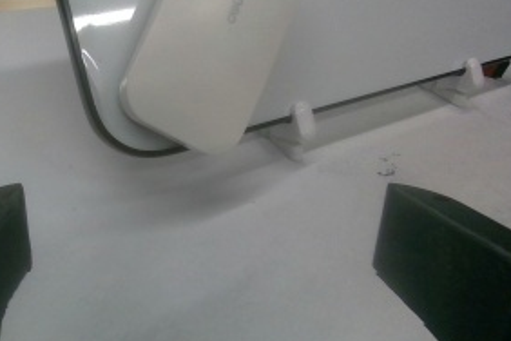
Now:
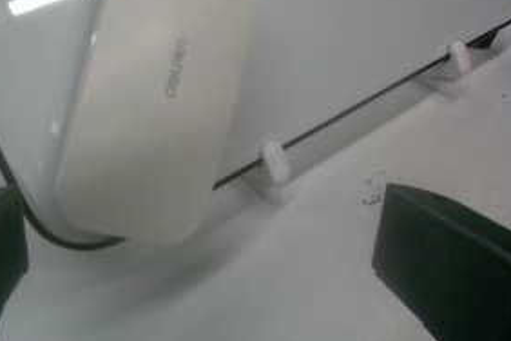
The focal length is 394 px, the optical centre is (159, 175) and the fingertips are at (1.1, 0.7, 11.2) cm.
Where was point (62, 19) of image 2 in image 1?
out of view
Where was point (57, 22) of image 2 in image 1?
out of view
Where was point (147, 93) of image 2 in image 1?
[212, 16]
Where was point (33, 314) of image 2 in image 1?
[74, 211]
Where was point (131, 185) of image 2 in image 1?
[185, 90]
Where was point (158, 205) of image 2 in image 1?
[204, 114]
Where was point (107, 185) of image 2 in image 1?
[167, 86]
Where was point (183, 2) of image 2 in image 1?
out of view
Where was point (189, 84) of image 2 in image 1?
[247, 15]
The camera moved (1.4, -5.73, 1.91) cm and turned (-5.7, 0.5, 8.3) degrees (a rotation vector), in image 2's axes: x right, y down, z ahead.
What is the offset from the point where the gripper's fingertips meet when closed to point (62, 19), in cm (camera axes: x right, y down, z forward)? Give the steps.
In image 1: out of view, so can't triangulate
Depth ≈ 15.0 cm
Right of the camera = (x - centre x) * depth / focal length = (62 - 159) * 15.0 / 394 = -3.7 cm
Down from the camera = (y - centre y) * depth / focal length = (19 - 175) * 15.0 / 394 = -5.9 cm
Offset = (right, down, depth) - fingertips = (-3.7, -5.9, 15.0) - (1.1, 0.7, 11.2) = (-4.8, -6.6, 3.8) cm
Between the fingers? no
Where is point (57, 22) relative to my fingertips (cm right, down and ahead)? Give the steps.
In image 1: out of view, so can't triangulate
Depth ≈ 15.0 cm
Right of the camera = (x - centre x) * depth / focal length = (57 - 159) * 15.0 / 394 = -3.9 cm
Down from the camera = (y - centre y) * depth / focal length = (22 - 175) * 15.0 / 394 = -5.8 cm
Offset = (right, down, depth) - fingertips = (-3.9, -5.8, 15.0) - (1.1, 0.7, 11.2) = (-5.0, -6.5, 3.8) cm
Between the fingers? no
